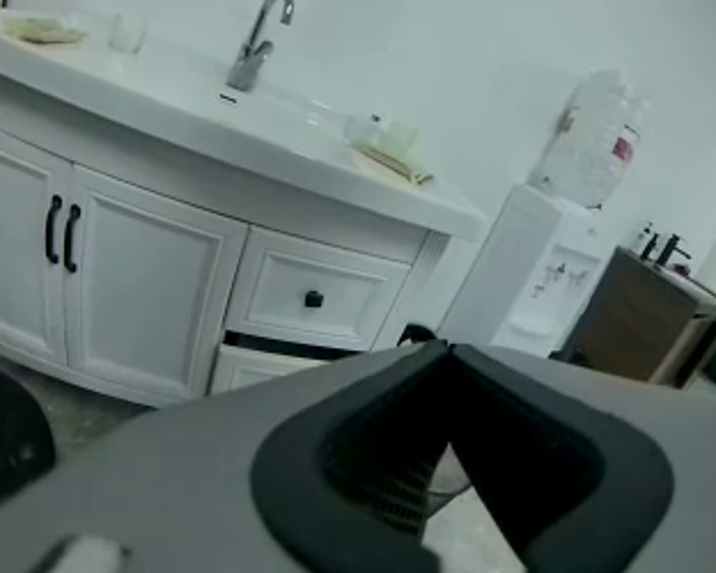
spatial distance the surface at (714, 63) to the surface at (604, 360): 165.6 centimetres.
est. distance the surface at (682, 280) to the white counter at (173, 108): 202.8 centimetres.
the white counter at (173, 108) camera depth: 38.7 centimetres.
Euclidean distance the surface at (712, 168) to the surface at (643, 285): 95.5 centimetres.
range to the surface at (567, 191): 92.8 centimetres.
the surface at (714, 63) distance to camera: 86.4 centimetres.
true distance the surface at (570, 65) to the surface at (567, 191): 45.2 centimetres.
